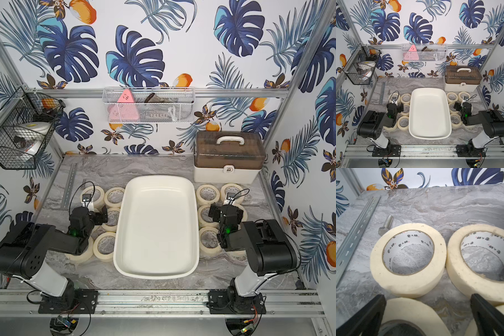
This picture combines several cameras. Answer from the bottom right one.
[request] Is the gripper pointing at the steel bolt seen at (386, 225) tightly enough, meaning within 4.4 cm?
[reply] no
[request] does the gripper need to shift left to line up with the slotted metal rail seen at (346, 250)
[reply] yes
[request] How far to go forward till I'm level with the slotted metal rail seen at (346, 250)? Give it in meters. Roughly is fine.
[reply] 0.11 m
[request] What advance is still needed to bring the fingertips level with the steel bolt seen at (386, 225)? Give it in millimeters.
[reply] 157 mm
